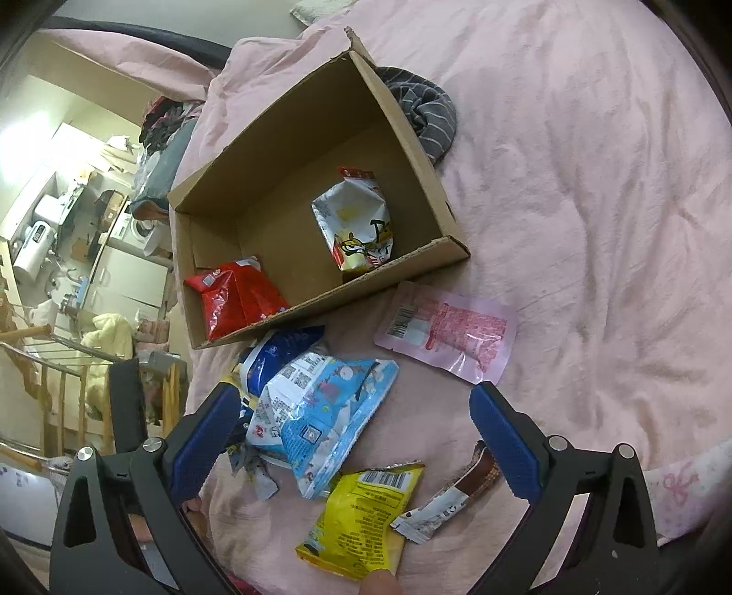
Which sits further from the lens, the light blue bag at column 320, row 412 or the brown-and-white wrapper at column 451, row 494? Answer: the light blue bag
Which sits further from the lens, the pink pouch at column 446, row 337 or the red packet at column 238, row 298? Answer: the red packet
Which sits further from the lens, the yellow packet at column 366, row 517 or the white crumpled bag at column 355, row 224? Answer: the white crumpled bag
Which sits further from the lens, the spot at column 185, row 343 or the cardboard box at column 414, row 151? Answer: the spot at column 185, row 343
